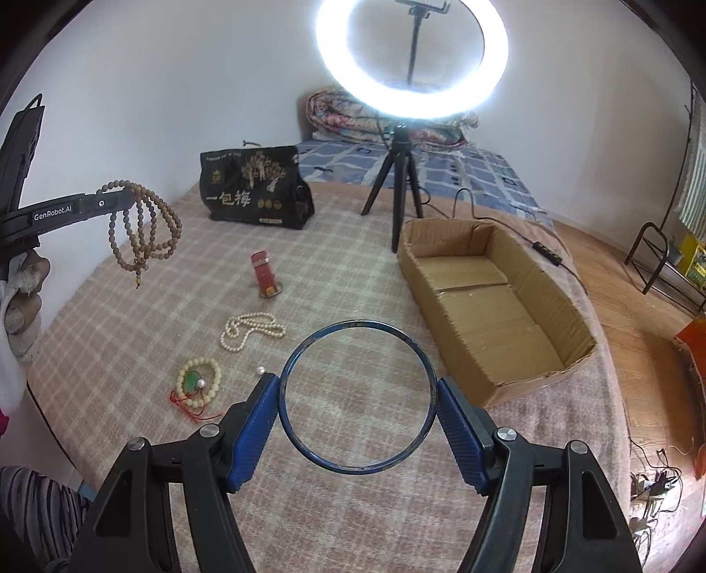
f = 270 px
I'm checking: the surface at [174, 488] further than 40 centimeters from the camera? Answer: No
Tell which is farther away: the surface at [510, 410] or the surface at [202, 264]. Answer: The surface at [202, 264]
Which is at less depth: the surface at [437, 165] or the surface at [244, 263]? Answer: The surface at [244, 263]
